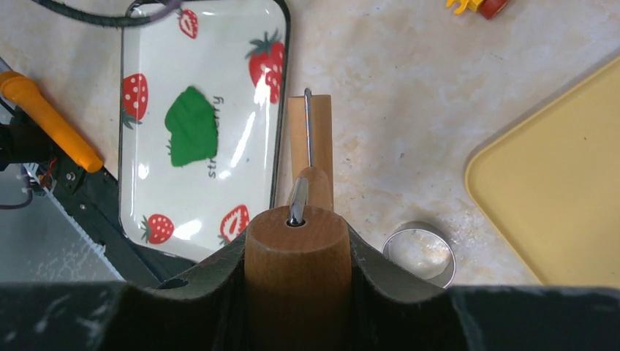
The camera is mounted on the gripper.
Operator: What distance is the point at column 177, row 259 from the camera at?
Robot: Looking through the camera, the point at column 177, row 259 is about 18.5 inches away.
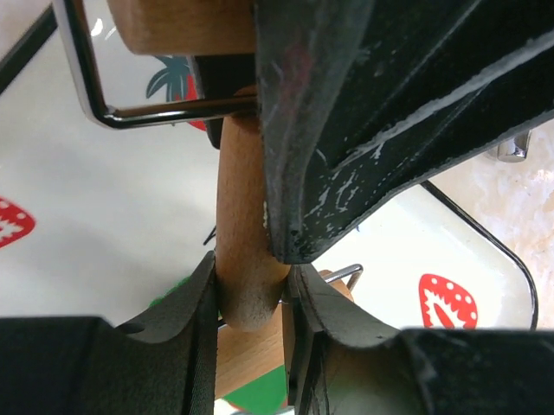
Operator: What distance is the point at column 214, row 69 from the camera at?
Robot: Looking through the camera, the point at column 214, row 69 is about 3.0 inches away.
